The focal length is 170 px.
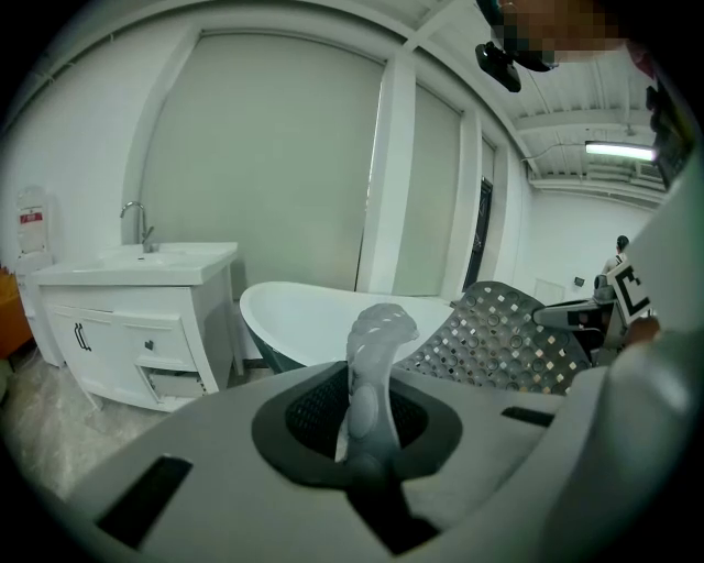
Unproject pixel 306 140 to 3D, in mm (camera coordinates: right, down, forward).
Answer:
(-301, -936, 899)

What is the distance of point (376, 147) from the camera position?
3.456ft

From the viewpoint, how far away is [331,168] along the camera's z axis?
1023mm

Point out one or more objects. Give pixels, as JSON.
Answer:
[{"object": "bath mat", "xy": [495, 339]}]

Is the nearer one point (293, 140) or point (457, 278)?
point (293, 140)

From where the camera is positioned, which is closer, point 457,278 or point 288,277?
point 288,277

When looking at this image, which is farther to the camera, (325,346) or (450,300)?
(450,300)

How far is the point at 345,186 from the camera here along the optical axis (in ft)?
3.60

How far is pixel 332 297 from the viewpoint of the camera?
3.372 ft

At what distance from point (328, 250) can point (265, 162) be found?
72.8 cm

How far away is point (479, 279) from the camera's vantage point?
2.05 metres

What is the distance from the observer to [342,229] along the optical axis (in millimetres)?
1183

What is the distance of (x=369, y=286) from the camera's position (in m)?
1.20

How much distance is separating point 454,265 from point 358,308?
4.051 feet

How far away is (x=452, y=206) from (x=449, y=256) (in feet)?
1.80

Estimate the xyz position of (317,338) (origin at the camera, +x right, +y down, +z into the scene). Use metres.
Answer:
(-0.186, 0.319, 0.869)

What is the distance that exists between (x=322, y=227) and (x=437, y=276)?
1.32 metres

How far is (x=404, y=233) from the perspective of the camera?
1368 mm
